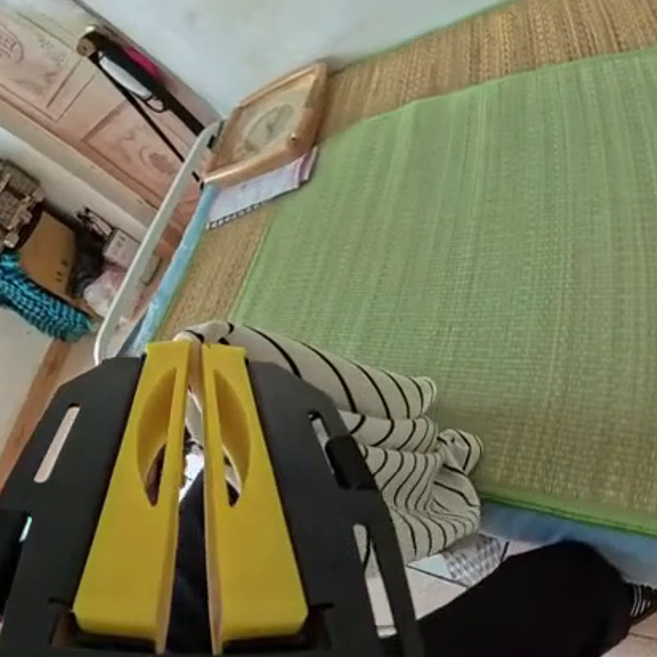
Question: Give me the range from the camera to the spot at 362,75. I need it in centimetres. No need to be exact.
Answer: The camera is 122 centimetres from the spot at 362,75.

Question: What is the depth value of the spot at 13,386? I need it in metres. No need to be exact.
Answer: 3.01 metres or so.

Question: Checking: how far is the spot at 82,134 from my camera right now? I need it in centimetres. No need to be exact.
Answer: Approximately 201 centimetres.

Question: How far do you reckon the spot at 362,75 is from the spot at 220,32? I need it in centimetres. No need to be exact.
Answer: Approximately 49 centimetres.

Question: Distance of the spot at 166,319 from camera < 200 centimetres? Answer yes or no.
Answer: yes

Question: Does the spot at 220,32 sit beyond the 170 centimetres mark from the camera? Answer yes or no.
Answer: no

